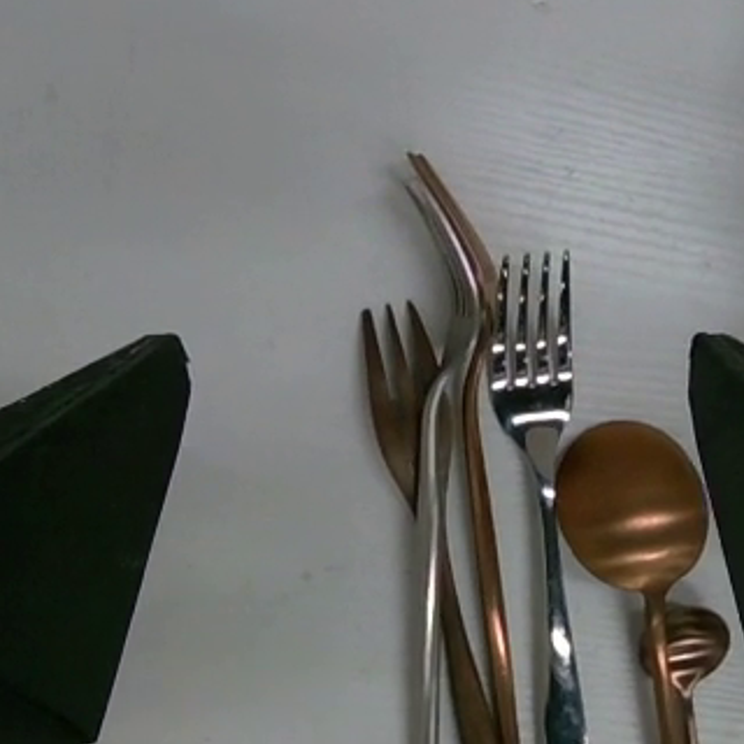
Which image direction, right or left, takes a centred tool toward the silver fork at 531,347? Right.
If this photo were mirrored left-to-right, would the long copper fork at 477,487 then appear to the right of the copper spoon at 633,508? Yes.
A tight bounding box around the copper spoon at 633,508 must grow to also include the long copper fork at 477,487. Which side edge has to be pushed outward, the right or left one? Left.
